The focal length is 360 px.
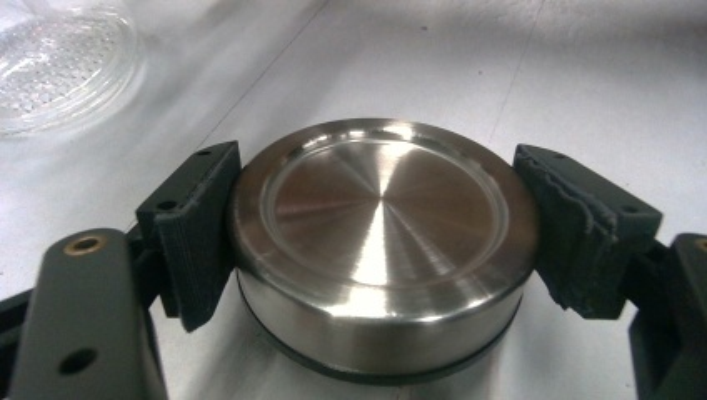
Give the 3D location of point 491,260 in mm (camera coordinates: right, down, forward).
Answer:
(28, 12, 72)

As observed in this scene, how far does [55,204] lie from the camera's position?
11.6cm

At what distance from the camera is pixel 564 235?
79 mm

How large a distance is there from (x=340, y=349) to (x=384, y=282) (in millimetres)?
15

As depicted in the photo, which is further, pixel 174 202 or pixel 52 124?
pixel 52 124

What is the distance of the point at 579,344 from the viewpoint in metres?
0.10

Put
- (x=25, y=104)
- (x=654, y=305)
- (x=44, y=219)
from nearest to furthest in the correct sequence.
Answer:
1. (x=654, y=305)
2. (x=44, y=219)
3. (x=25, y=104)

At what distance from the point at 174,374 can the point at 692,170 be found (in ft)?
0.62

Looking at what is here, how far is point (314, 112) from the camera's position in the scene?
140 mm

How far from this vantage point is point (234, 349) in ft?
0.32

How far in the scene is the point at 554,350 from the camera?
101mm

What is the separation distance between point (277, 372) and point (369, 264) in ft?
0.15

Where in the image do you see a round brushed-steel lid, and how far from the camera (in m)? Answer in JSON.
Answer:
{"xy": [384, 242], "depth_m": 0.075}

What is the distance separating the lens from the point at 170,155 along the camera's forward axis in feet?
0.42

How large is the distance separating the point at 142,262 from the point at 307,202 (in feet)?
0.11

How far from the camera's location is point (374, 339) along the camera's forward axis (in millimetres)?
65

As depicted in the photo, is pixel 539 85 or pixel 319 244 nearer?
pixel 319 244

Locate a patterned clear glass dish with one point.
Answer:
[57,67]

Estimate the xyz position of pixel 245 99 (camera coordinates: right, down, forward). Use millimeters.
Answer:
(-42, -40, 142)
